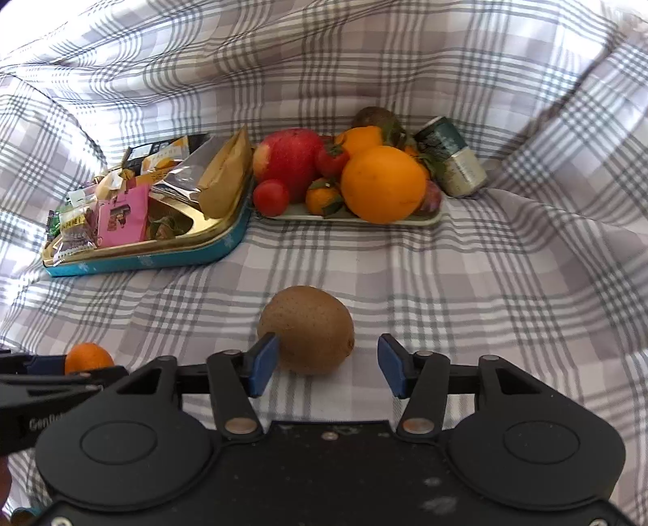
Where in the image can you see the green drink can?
column 453, row 157
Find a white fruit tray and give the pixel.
column 434, row 217
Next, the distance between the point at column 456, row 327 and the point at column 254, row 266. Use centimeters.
17.2 cm
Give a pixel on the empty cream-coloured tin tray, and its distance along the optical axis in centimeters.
no empty cream-coloured tin tray in this image
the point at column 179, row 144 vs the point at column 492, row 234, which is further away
the point at column 179, row 144
